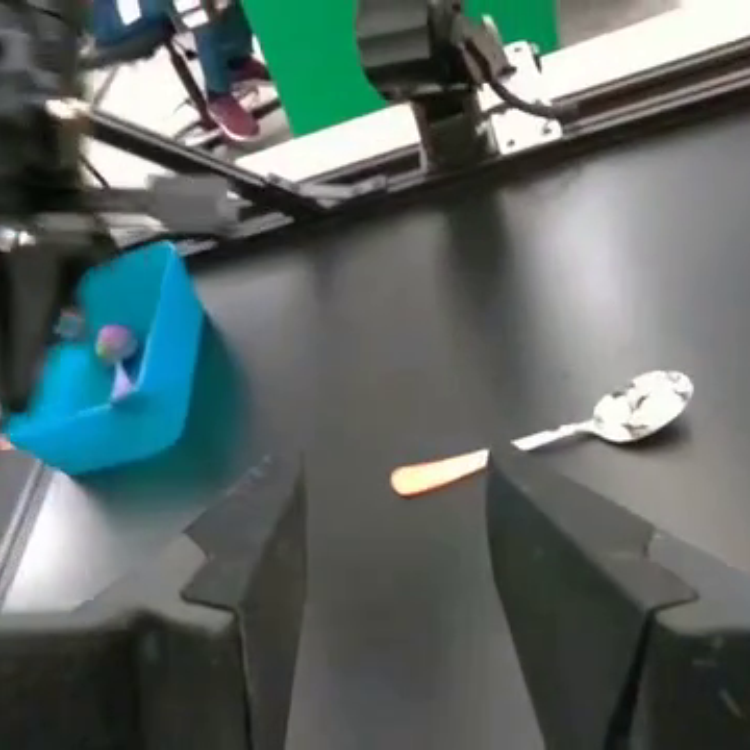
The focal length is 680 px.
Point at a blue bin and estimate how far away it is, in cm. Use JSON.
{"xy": [84, 434], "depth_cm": 48.8}
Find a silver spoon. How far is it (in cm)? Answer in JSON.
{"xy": [634, 413], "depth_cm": 35.9}
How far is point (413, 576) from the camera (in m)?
0.366
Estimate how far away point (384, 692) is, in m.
0.330
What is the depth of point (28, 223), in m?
0.261
